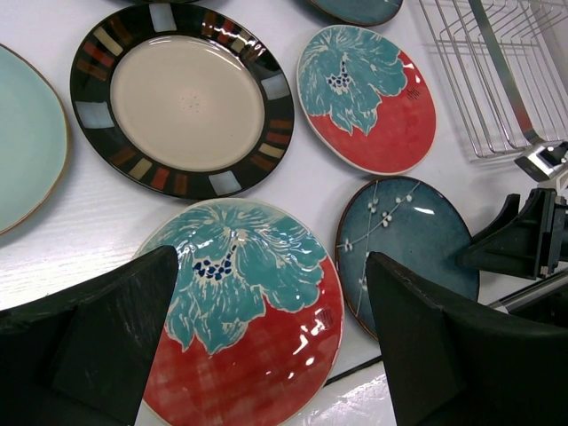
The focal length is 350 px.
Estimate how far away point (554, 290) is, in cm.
52.5
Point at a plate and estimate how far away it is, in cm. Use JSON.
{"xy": [182, 99], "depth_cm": 36.6}
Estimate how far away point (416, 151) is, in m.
0.460
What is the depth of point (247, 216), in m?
0.351
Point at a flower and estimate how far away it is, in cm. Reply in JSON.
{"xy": [350, 66], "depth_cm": 46.8}
